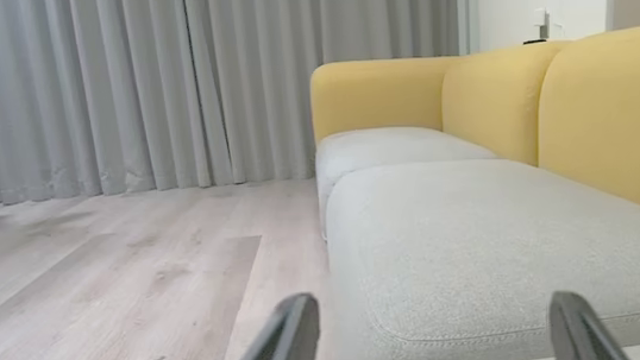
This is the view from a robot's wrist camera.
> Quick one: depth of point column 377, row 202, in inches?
Point column 377, row 202 sits about 45.2 inches away.
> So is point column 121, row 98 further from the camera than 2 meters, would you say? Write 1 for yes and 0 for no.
1
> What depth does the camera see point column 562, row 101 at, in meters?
Around 1.450 meters.
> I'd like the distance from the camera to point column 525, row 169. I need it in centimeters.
136.3 centimeters or so.
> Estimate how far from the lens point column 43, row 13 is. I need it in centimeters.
It's about 359.9 centimeters away.
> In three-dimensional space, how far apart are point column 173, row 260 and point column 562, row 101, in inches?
Looks like 55.7 inches.
